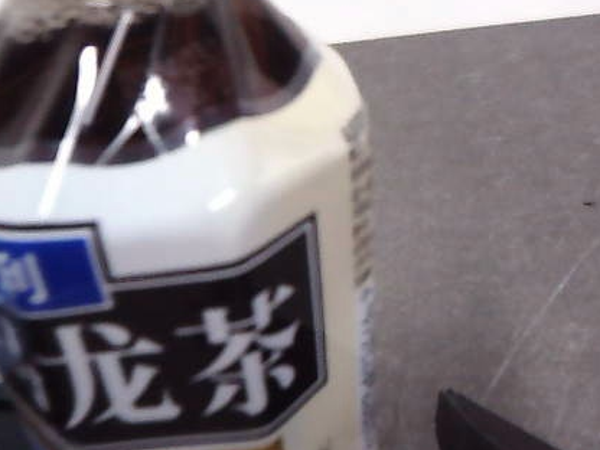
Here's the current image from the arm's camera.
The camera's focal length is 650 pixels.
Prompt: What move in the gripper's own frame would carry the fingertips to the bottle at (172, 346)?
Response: left: 0.6 cm; up: 3.4 cm; back: 3.6 cm

